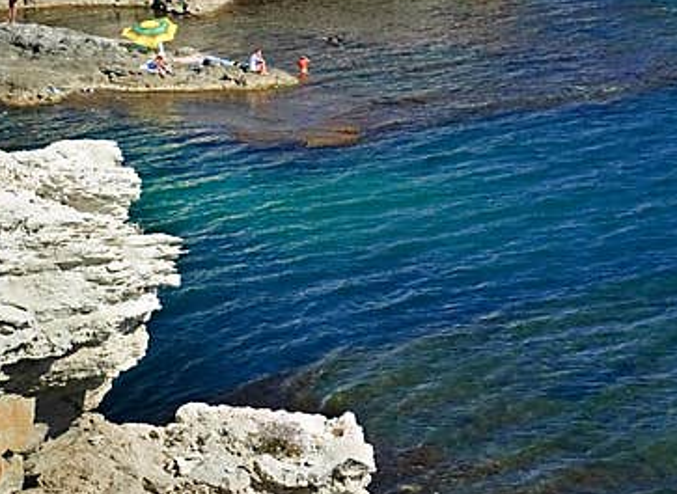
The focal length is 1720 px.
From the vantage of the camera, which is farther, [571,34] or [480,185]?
[571,34]

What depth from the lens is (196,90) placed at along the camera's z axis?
55908mm

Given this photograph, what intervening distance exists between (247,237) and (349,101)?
12.6 metres

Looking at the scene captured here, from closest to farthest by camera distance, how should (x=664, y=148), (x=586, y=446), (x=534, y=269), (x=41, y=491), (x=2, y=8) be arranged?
(x=41, y=491)
(x=586, y=446)
(x=534, y=269)
(x=664, y=148)
(x=2, y=8)

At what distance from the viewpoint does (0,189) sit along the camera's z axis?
2499cm

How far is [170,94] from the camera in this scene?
5546 cm

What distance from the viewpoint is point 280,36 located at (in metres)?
62.6

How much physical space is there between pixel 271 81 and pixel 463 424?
25.3 metres

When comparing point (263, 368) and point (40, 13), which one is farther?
point (40, 13)

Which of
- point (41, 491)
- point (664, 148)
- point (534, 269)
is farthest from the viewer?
point (664, 148)

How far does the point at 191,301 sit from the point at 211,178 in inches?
350

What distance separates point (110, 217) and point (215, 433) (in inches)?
147

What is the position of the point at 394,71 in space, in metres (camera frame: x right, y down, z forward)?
(1.90, -5.97, 58.49)

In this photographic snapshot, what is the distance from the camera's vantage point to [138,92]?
55331 millimetres

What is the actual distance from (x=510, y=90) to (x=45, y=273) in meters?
34.4

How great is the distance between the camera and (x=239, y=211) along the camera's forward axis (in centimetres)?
4561

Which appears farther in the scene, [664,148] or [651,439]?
[664,148]

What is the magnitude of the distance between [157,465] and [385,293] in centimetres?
1430

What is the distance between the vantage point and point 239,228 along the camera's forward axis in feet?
145

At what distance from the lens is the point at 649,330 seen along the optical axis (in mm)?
37074

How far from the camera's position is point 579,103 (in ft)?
179

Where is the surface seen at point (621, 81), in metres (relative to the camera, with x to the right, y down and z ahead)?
(9.49, -5.55, 57.14)

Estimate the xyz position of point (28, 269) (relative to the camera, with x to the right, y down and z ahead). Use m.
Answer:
(-4.13, 0.29, 23.35)
